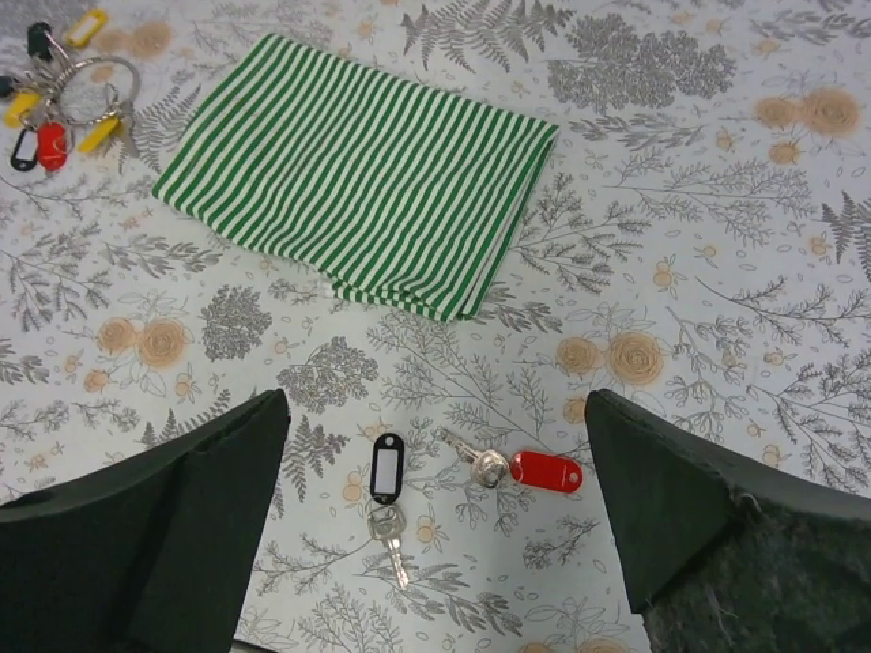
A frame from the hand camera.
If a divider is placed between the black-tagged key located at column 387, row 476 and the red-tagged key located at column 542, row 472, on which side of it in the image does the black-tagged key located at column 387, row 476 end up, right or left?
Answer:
left
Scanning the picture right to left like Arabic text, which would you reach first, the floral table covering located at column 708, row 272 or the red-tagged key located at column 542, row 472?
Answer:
the floral table covering
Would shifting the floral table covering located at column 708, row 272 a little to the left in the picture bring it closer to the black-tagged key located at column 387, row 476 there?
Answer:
yes
